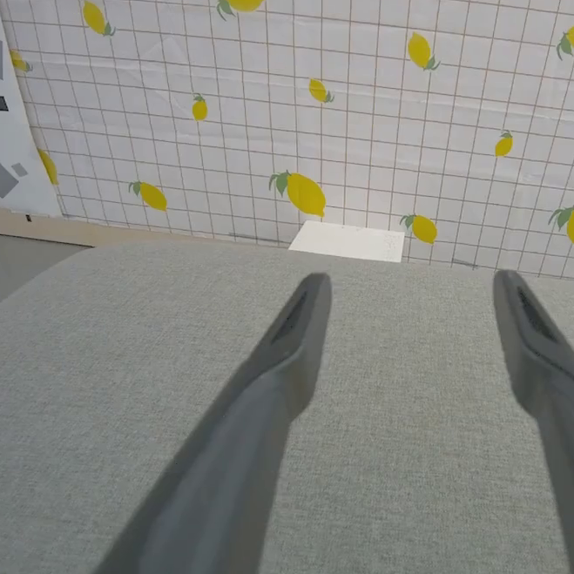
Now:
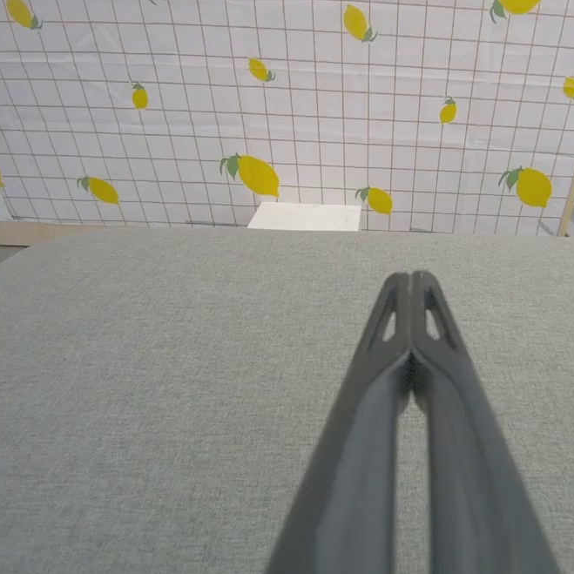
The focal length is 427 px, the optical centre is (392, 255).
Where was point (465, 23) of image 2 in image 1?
[530, 57]
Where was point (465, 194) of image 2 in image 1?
[513, 229]
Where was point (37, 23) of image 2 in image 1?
[110, 31]
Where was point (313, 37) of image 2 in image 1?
[375, 62]
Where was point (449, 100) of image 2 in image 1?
[505, 133]
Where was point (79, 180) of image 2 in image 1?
[131, 184]
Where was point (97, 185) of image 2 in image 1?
[148, 191]
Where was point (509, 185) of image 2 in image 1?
[560, 224]
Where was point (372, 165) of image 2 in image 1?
[420, 193]
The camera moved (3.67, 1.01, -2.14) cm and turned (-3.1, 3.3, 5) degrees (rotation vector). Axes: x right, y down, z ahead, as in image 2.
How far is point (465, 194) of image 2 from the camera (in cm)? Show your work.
In image 1: (513, 229)
Lens distortion: small
With the camera's turn undone = (513, 229) rotated by (3.1, -3.3, -5) degrees = (484, 197)
Parallax in x = 484 - 465 = 19 px
Pixels from centre = 484 - 392 = 92 px
Depth = (focal length × move right - pixels from centre × move ahead) / parallax = (427 × 3.67 - 92 × (-2.14)) / 19 = (1567.09 - (-196.88)) / 19 = 1763.97 / 19 = 92.8 cm
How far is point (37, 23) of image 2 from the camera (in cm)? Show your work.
In image 1: (110, 31)
Lens distortion: too large to triangulate
Depth ≈ 72.8 cm
